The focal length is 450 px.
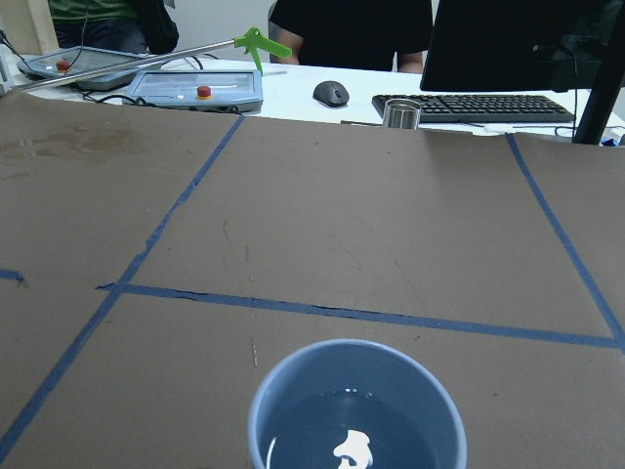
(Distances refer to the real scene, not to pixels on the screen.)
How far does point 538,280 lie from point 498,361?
11.3 centimetres

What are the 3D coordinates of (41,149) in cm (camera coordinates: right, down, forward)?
(-34.3, -10.6, 56.9)

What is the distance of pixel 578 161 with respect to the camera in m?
0.605

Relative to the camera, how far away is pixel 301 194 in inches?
19.81

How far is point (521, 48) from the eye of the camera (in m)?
0.711

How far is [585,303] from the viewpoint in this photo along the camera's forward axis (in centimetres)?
37.6

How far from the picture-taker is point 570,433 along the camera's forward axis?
0.276 meters

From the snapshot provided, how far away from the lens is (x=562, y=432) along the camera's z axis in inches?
10.90

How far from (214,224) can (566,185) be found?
1.384ft

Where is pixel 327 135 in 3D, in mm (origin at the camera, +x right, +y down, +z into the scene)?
(20, -140, 646)

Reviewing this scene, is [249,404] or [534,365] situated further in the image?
[534,365]

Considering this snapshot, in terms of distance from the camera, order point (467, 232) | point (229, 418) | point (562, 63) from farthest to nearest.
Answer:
point (562, 63)
point (467, 232)
point (229, 418)

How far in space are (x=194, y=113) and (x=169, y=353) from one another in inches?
18.47

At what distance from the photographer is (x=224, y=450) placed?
25.8 cm

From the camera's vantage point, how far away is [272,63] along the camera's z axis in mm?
1376

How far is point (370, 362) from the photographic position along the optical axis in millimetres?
194

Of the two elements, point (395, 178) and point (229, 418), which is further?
point (395, 178)

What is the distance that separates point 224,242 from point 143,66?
863 millimetres

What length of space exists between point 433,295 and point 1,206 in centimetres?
43.1

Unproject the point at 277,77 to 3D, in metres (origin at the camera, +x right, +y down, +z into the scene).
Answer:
(-0.096, -0.417, 1.212)

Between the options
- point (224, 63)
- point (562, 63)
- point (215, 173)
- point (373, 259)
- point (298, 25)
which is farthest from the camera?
point (298, 25)

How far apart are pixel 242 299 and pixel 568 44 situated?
2.254 feet

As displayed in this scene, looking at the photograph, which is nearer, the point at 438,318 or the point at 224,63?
the point at 438,318
